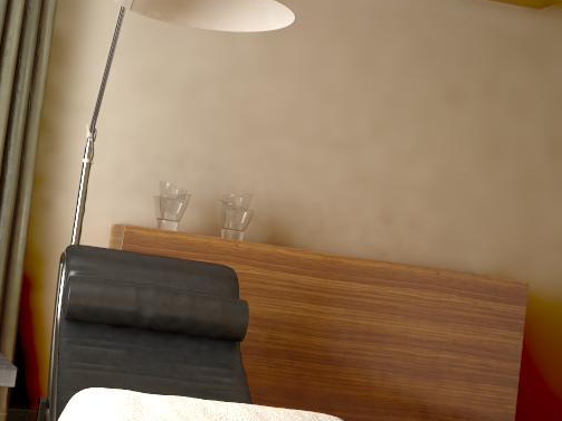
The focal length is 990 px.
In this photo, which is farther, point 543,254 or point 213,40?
point 543,254

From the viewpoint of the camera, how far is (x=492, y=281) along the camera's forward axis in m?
4.12

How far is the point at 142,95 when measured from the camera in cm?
417

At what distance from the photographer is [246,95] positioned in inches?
169

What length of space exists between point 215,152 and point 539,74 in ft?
5.21

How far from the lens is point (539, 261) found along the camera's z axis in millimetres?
4675

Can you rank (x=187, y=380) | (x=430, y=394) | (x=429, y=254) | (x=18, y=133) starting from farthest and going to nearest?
1. (x=429, y=254)
2. (x=430, y=394)
3. (x=18, y=133)
4. (x=187, y=380)

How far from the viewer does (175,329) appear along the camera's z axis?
3.00 m

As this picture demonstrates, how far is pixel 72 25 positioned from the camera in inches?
161

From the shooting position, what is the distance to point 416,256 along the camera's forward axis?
14.8 ft

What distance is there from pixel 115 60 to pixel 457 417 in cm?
202

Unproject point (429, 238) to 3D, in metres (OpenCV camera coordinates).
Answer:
(0.66, 0.12, 4.52)

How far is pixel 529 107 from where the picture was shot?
4676 millimetres

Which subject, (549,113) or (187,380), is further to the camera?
(549,113)

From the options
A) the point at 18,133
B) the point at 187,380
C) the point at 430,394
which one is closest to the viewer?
the point at 187,380

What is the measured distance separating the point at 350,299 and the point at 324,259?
0.62 ft

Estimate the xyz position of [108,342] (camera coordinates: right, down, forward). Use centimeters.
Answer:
(-51, 39, 293)

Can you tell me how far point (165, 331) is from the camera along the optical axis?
300 centimetres

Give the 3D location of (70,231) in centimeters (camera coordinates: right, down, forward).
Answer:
(-88, 9, 407)

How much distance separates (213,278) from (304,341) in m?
0.80

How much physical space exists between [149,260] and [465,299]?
1.48 m

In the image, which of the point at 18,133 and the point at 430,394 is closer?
the point at 18,133

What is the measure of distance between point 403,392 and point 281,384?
0.50 meters
